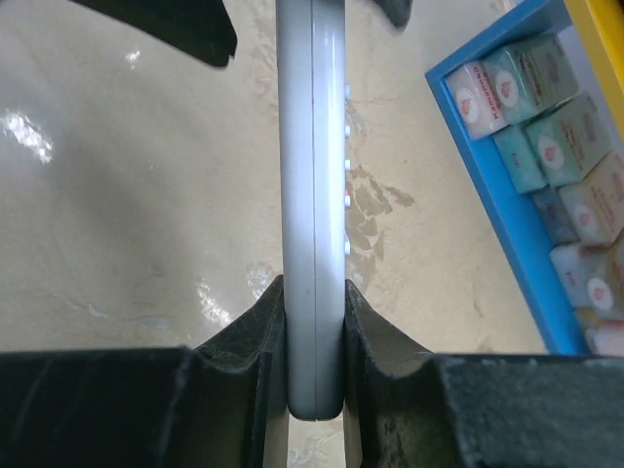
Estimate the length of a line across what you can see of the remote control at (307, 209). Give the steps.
Actual size ≈ 1.6 cm
Edges: (281, 210), (344, 209)
Apparent size = √((344 - 281)² + (210 - 209)²) = 63 px
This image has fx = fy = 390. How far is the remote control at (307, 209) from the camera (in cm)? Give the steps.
Depth = focal length · actual size / apparent size = 390 · 1.6 / 63 = 9.9 cm
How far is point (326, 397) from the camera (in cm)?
10.5
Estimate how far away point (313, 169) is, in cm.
9.3
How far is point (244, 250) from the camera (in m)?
0.260
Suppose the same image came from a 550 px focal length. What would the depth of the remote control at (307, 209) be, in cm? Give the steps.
Depth = focal length · actual size / apparent size = 550 · 1.6 / 63 = 14.0 cm
